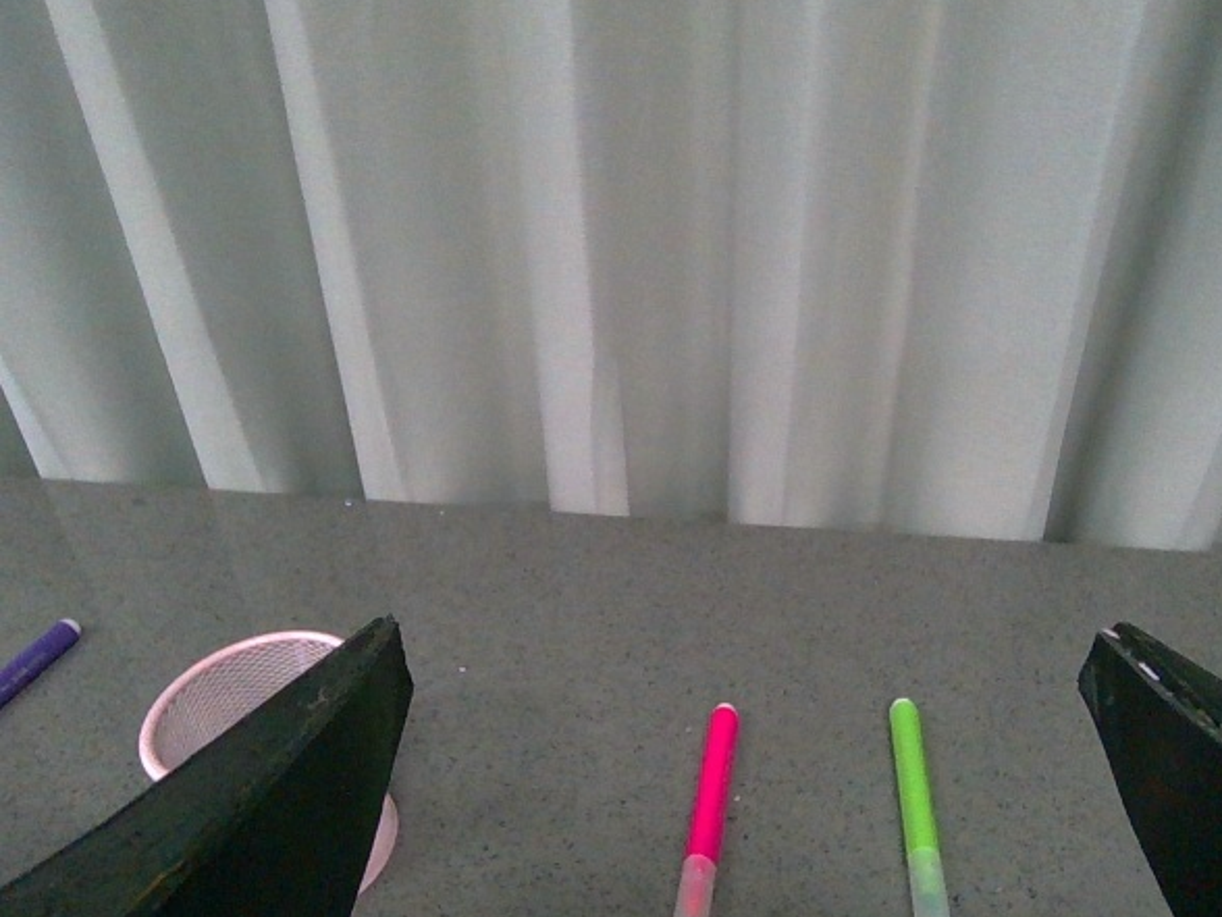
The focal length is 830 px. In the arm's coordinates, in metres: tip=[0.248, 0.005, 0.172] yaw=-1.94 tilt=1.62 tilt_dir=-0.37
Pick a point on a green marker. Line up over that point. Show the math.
Green marker: at (917, 814)
Going straight down, the gripper lands: below the picture
Error right in the picture ≈ 0.107 m
Error up in the picture ≈ 0.201 m
Picture right, in the arm's axes = (cos(yaw), sin(yaw)) = (cos(-1.94), sin(-1.94)) = (-0.361, -0.933)
Picture up, in the arm's axes = (-sin(yaw), cos(yaw)) = (0.933, -0.361)
Move = error right × picture right + error up × picture up = 0.107 × (-0.361, -0.933) + 0.201 × (0.933, -0.361) = (0.149, -0.172) m
Target = tip + move = (0.248, 0.005) + (0.149, -0.172) = (0.397, -0.167) m
Length of the move = √(0.149² + (-0.172)²) = 0.228 m
Lined up before moving (within 0.02 m)? 0.228 ≥ 0.02, so no
